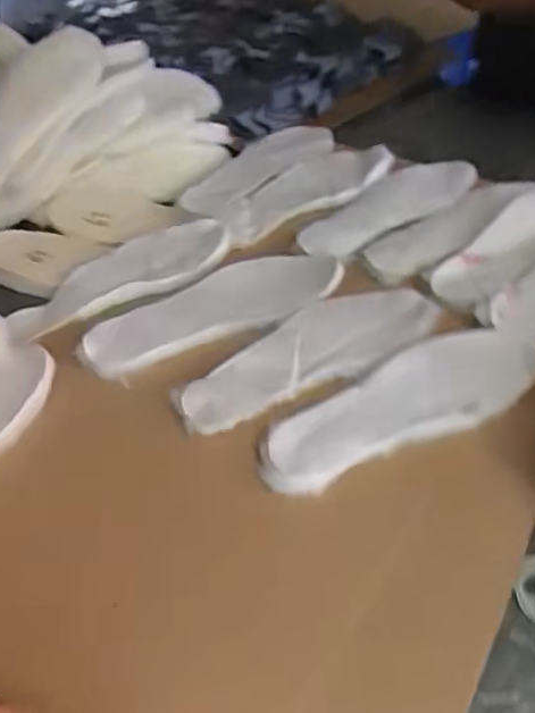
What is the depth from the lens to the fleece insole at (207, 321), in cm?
65.8
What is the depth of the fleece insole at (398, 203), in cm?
82.8
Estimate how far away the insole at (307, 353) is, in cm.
62.9
